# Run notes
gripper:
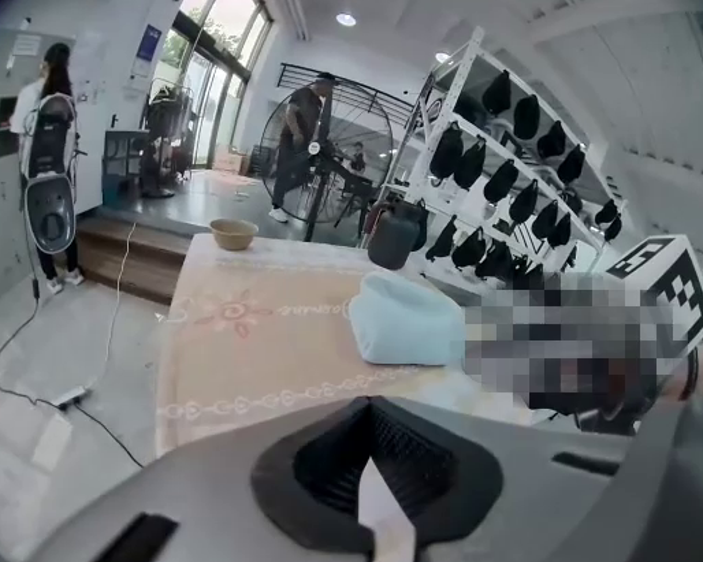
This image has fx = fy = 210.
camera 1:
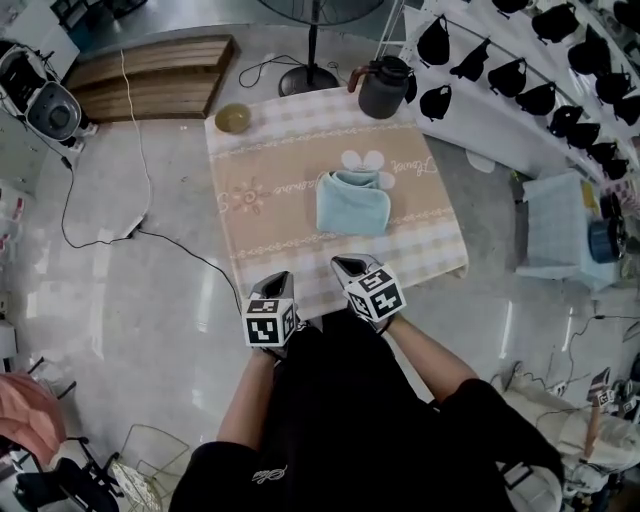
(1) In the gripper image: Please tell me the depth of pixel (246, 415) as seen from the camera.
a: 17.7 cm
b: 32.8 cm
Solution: a
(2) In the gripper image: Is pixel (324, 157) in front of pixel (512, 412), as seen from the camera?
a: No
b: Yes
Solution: a
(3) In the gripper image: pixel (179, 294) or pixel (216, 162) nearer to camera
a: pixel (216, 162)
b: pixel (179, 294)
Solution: b
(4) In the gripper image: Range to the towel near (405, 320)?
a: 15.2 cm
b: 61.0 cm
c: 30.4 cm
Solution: c
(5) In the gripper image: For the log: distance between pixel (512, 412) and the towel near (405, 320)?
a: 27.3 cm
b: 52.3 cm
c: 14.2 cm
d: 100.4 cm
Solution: a
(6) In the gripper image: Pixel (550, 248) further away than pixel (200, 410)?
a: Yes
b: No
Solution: a
